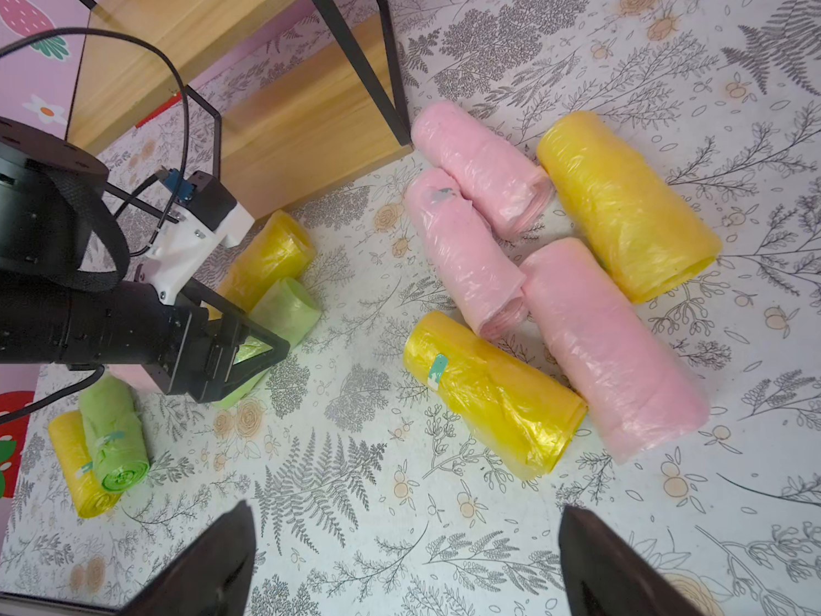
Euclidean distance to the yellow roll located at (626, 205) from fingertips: 24.9 cm
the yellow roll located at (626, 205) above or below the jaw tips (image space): above
